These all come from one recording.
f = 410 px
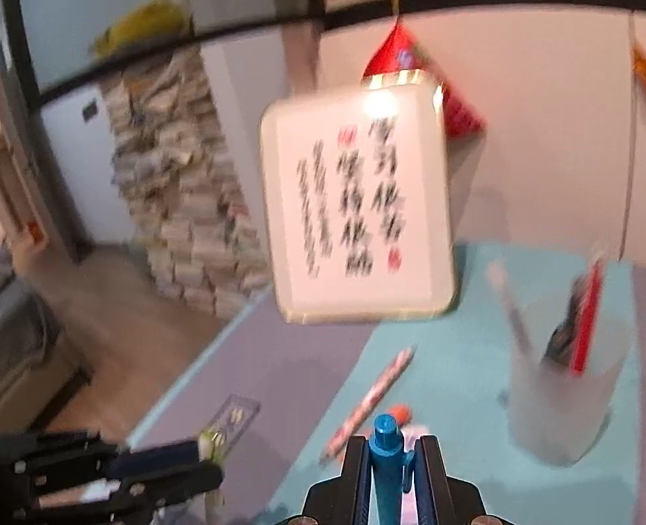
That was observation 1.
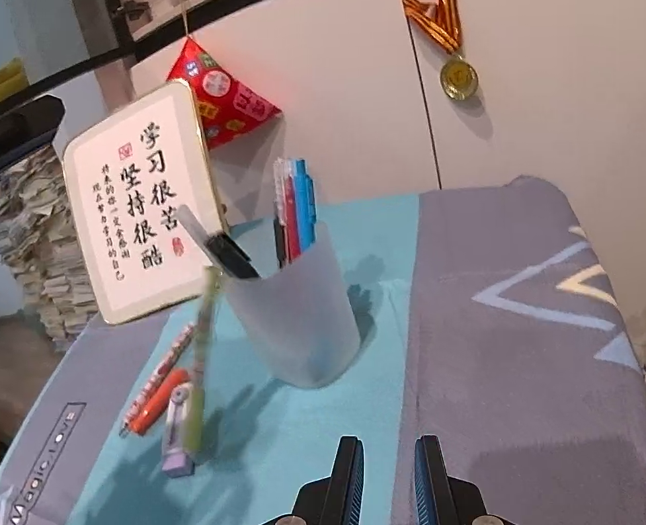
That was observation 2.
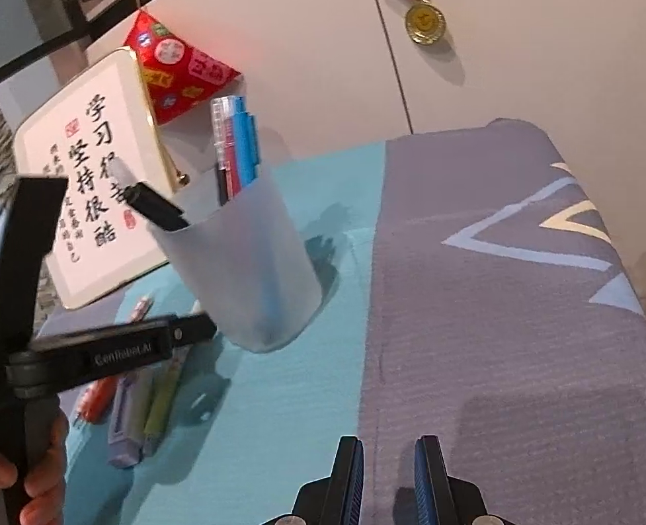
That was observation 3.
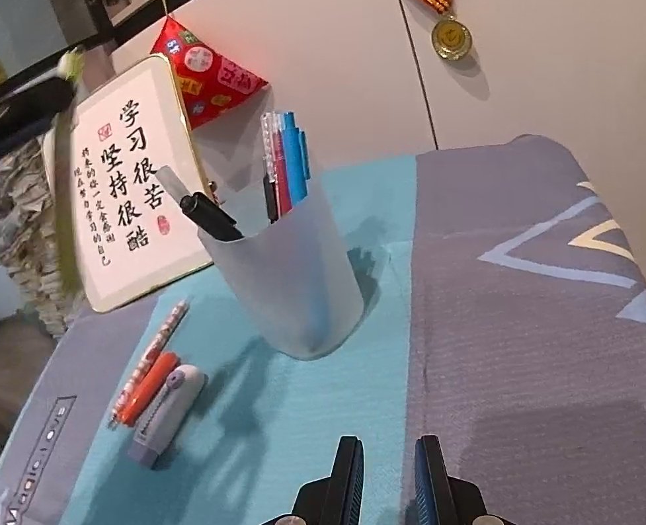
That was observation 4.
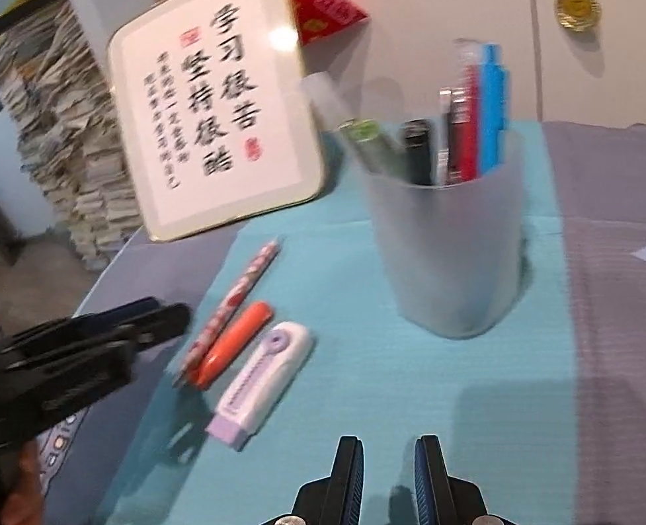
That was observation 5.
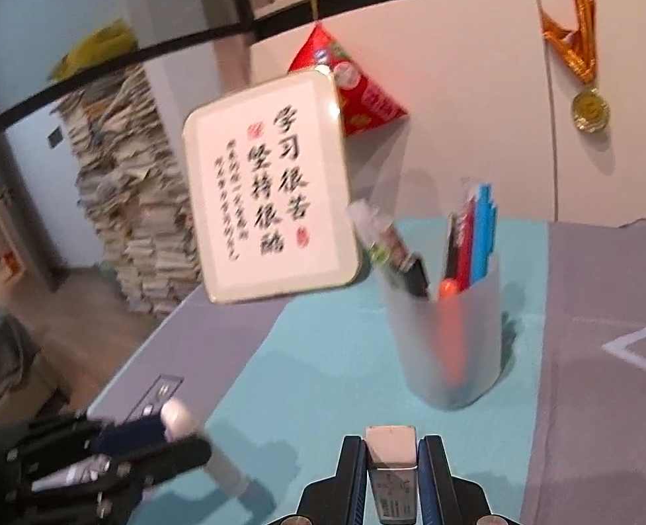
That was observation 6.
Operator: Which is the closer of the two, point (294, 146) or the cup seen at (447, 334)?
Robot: The cup seen at (447, 334)
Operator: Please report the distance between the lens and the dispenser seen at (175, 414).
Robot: 7.4 in
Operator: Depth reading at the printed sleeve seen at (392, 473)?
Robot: 4.3 in
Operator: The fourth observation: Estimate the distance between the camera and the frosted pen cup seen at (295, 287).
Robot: 8.7 in
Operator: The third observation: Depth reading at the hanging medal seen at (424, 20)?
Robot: 18.5 in
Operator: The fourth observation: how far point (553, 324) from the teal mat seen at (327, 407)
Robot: 5.4 in
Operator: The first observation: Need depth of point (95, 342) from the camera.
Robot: 65.6 in
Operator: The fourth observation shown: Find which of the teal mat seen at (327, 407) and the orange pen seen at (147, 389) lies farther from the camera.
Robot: The orange pen
